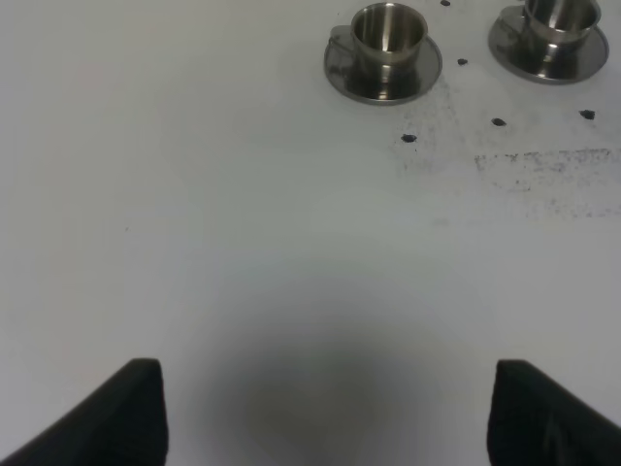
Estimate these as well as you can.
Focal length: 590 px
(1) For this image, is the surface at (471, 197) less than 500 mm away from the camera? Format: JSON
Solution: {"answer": true}
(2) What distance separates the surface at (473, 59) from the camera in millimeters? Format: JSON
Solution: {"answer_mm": 472}
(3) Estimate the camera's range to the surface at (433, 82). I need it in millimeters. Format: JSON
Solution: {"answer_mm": 452}
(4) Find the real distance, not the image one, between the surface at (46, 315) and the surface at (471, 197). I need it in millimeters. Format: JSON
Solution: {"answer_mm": 282}
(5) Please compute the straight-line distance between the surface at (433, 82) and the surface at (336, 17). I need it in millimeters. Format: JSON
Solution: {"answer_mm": 109}
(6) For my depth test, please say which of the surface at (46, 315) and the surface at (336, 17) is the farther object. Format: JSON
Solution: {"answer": "surface at (336, 17)"}
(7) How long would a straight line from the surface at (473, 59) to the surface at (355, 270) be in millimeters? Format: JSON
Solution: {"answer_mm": 215}
